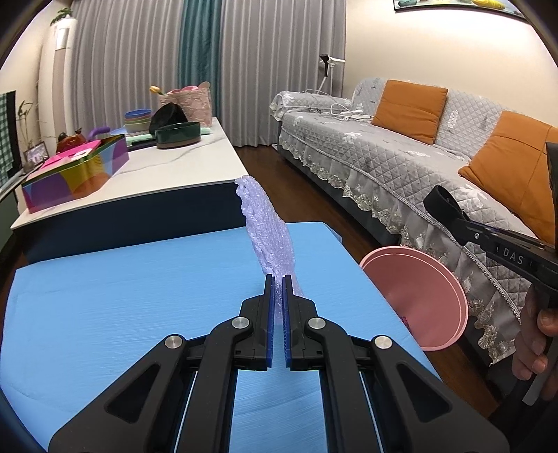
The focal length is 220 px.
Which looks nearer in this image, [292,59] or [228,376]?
[228,376]

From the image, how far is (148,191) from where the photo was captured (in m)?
0.291

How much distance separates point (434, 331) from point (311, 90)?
230.7cm

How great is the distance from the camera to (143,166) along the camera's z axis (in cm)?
39.5

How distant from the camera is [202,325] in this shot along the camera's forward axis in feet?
0.738

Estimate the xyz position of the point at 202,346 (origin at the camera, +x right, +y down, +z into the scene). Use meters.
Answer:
(-0.028, 0.044, 0.067)

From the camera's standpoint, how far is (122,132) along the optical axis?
61.7cm

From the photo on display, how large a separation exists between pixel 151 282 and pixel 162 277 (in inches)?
0.72

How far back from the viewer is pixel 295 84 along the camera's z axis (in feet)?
6.188

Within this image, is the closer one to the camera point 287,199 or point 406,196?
point 406,196

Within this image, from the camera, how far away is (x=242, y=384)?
0.564 ft

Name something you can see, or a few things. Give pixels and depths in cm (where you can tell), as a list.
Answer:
- pale lilac foam net [269,230]
- blue tabletop [122,279]: 26.2 cm

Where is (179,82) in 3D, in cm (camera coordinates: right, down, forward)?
(-92.9, -134.3, 149.0)

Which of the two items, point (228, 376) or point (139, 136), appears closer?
point (228, 376)

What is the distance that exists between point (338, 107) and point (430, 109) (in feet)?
2.653

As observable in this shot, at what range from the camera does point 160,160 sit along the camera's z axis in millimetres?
426

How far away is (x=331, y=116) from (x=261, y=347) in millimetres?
1670

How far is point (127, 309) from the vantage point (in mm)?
222
